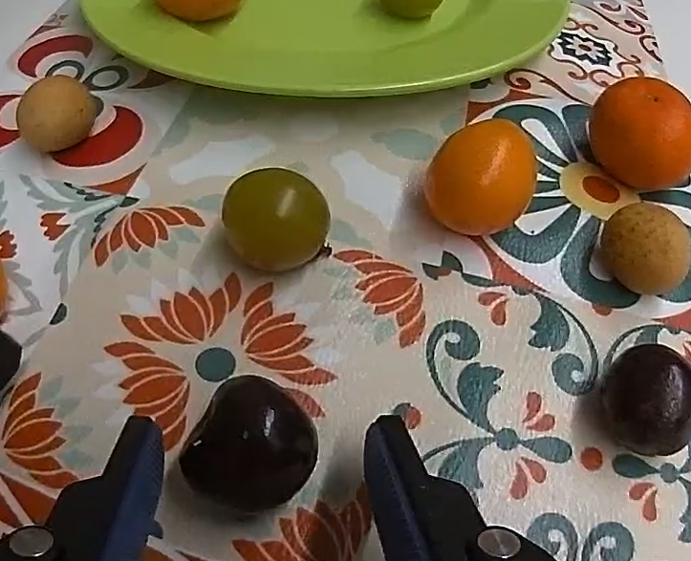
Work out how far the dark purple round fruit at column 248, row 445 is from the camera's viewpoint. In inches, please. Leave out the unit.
4.5
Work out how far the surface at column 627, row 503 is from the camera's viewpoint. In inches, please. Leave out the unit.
5.1
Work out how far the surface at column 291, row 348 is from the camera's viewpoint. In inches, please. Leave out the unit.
5.9
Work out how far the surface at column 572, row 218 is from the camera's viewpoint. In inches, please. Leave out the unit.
7.1
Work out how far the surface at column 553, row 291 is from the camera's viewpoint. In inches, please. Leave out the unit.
6.5
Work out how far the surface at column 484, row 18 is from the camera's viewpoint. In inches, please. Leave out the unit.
8.6
